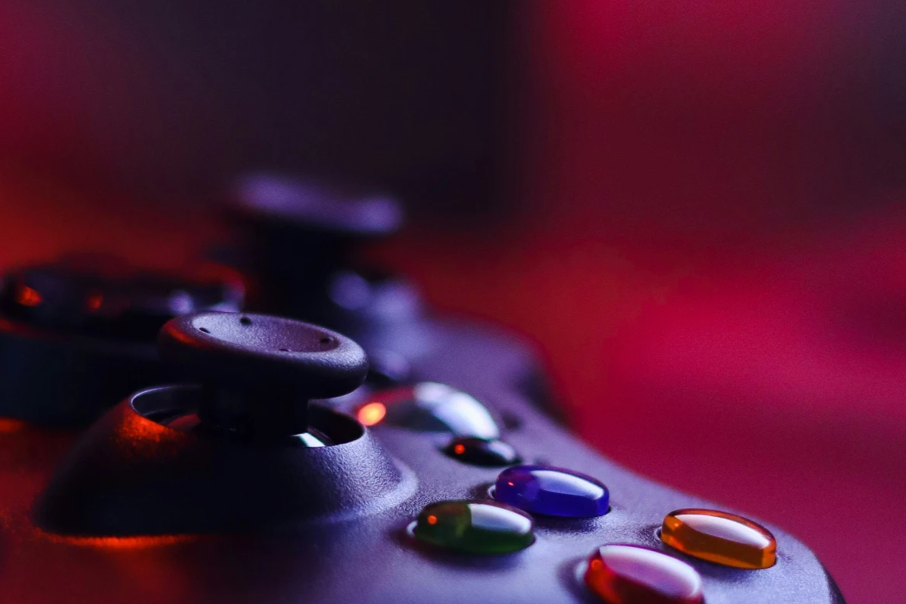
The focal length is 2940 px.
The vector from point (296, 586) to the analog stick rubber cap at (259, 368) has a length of 2.1 centimeters.
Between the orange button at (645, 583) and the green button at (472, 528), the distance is 1.7 centimeters.
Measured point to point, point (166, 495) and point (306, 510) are 1.2 centimeters apart.
